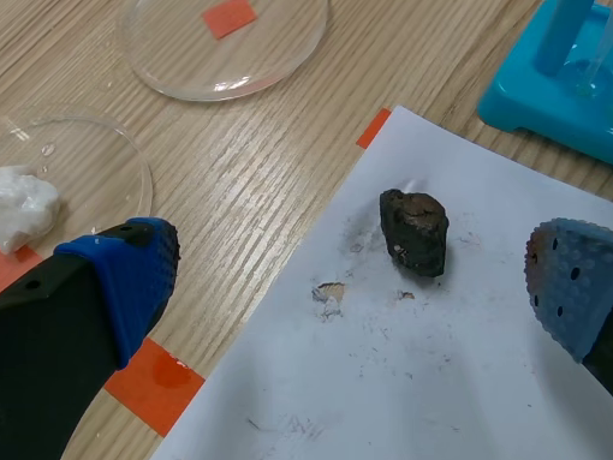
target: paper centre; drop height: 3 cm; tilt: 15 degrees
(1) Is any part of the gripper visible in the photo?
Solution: Yes, its two fingers.
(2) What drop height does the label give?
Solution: 3 cm
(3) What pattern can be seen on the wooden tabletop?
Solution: It has a streaky wood grain.
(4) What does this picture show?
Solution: A gripper's two blue-tipped fingers are above a wooden table with a dark, charred-looking lump on white paper, clear round dishes, orange tape and part of a bright blue object.
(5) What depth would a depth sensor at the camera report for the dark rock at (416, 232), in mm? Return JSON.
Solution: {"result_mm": 134}
